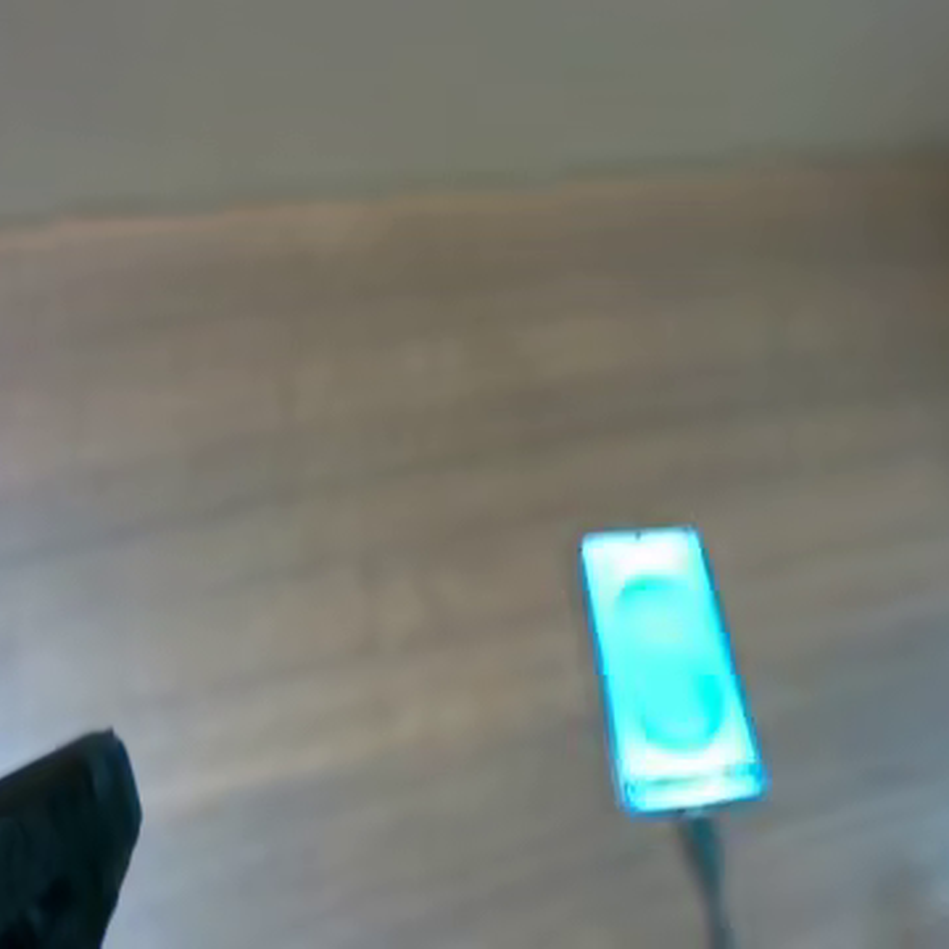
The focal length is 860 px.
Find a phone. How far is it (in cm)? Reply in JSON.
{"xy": [676, 707], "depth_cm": 42.5}
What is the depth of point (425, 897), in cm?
36.8
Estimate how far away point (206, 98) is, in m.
0.51
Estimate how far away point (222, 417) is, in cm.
48.1
